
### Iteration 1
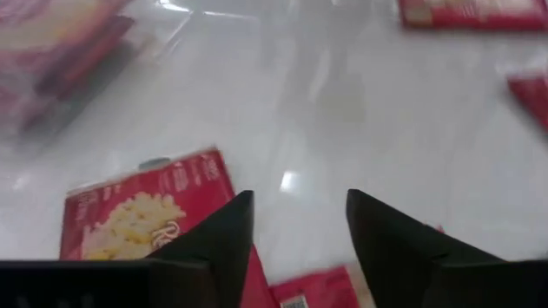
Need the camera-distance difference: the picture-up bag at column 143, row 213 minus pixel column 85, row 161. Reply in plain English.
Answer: I'd say -1.9 inches.
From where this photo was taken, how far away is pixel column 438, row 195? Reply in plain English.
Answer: Approximately 7.7 inches.
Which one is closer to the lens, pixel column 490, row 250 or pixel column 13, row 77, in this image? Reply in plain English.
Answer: Pixel column 490, row 250, I think.

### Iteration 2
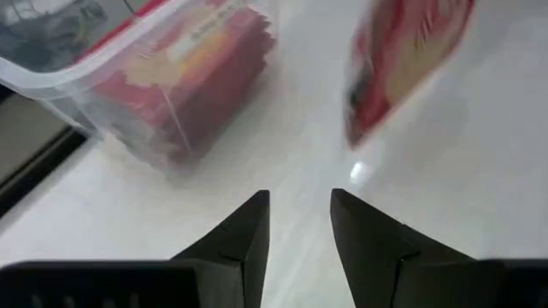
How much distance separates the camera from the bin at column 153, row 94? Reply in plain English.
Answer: That's 7.9 inches.
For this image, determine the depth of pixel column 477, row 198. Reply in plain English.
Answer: 9.4 inches from the camera.
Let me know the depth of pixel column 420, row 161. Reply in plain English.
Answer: About 10.5 inches from the camera.
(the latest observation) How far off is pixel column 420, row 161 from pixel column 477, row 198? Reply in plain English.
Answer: Straight line: 2.2 inches.
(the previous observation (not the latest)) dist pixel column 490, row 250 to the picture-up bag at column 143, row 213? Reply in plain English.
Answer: roughly 8.6 inches
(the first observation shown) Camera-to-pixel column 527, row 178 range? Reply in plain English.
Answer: 7.9 inches or so.
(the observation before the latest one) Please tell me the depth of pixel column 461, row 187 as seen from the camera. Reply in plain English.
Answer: It's about 7.8 inches away.
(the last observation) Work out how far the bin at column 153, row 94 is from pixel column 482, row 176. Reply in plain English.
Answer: approx 11.2 inches
